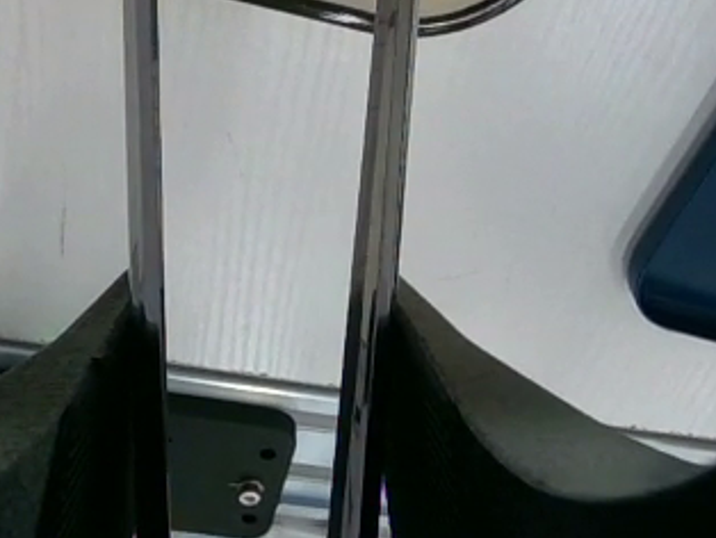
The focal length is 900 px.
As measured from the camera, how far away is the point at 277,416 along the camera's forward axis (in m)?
0.348

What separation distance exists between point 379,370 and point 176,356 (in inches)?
8.49

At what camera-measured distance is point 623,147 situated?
0.923 feet

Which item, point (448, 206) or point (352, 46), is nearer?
point (352, 46)

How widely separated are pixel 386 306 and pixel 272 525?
282 millimetres

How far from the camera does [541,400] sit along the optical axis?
0.312 ft

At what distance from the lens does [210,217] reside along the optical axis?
0.946 feet

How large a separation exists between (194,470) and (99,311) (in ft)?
0.819

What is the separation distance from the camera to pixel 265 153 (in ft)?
0.900

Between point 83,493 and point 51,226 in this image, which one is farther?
point 51,226

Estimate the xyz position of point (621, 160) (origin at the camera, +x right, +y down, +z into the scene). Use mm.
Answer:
(82, -34, 285)

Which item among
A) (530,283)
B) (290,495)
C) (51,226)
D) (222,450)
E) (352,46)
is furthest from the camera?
(290,495)

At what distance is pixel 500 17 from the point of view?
0.251 meters

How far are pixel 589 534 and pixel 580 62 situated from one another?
231 millimetres

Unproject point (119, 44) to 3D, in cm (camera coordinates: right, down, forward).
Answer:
(-6.8, -6.4, 24.8)

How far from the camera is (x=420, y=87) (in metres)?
0.263

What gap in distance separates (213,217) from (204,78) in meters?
0.051

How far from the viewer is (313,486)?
1.225 feet

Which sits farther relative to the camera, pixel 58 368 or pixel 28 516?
pixel 58 368

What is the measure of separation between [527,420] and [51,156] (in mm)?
218

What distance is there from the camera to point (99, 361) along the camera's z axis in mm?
101

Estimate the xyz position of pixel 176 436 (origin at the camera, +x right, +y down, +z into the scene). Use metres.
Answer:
(-0.070, 0.064, 0.345)

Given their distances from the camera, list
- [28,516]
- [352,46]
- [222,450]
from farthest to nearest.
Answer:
[222,450], [352,46], [28,516]
